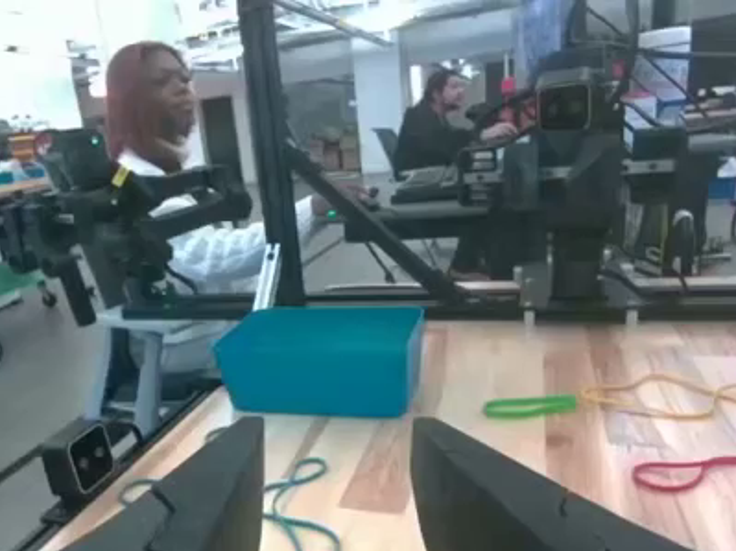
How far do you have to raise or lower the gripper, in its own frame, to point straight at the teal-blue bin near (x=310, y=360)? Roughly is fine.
Down: 15cm.
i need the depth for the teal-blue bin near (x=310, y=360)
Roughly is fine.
52cm.
